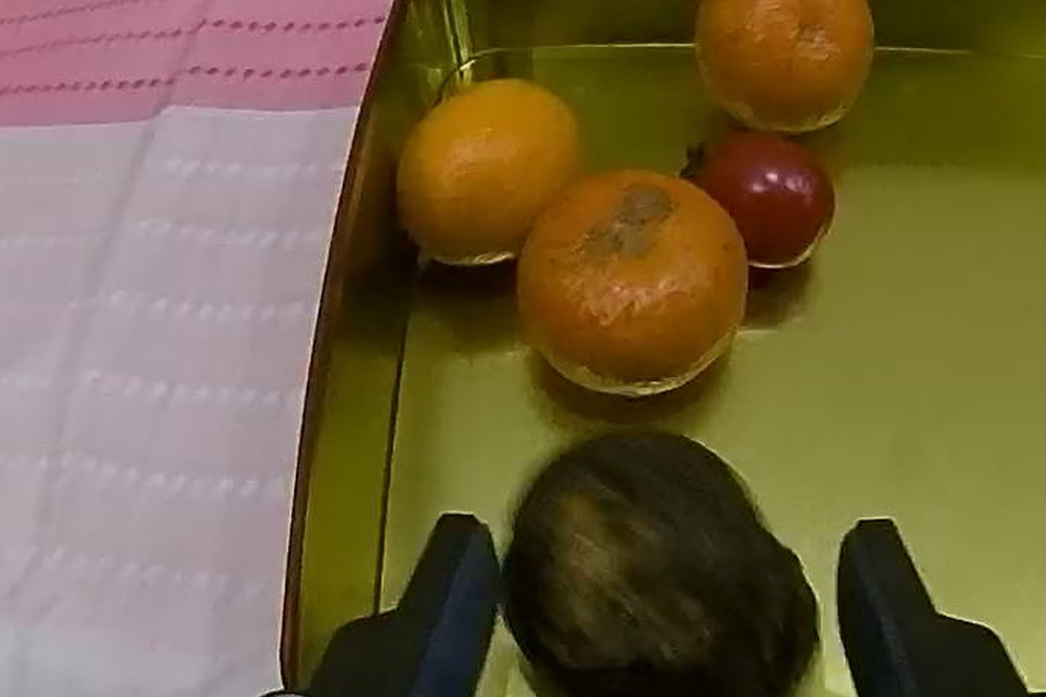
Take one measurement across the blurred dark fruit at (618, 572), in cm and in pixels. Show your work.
Physical size ≈ 4.2 cm
Endpoints: (516, 507), (798, 686)
Size in pixels = √((798 - 516)² + (686 - 507)²) = 334 px
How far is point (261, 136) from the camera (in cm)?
21.5
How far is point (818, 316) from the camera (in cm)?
19.2
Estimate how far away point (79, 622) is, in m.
0.147
